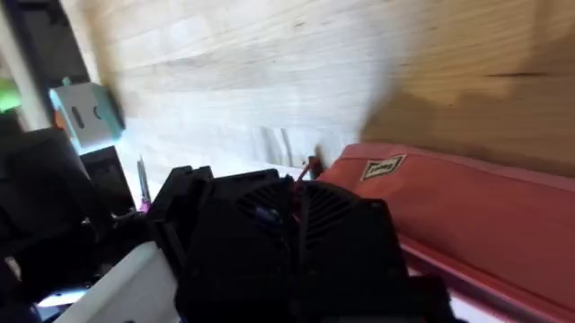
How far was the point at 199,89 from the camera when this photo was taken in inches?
17.54

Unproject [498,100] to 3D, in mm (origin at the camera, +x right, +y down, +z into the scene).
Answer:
(136, -37, 216)

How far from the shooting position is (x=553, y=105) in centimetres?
19.8

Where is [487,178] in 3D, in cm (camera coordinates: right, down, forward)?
(12.8, 1.5, 21.5)

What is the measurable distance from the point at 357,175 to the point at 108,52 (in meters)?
0.565

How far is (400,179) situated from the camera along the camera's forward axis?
22.7 centimetres

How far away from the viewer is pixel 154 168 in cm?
64.2

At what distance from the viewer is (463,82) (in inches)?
8.93

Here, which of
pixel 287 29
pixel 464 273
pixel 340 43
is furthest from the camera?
pixel 287 29

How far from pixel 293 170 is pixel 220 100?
13.7 centimetres

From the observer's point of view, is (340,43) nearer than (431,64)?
No

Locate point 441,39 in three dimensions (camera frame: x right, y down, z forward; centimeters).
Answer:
(10.4, -8.2, 22.7)

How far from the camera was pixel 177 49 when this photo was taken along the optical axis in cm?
44.8

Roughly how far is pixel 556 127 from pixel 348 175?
133 millimetres

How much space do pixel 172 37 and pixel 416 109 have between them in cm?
34.6

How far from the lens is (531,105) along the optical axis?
0.205 m

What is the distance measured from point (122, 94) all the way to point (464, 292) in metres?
0.641

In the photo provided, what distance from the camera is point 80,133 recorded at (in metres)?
0.629

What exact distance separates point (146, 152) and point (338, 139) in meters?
0.461

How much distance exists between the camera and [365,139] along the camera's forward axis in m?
0.295

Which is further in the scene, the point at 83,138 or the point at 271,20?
the point at 83,138

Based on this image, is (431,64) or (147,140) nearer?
(431,64)

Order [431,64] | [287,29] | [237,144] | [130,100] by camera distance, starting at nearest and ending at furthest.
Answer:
[431,64] → [287,29] → [237,144] → [130,100]
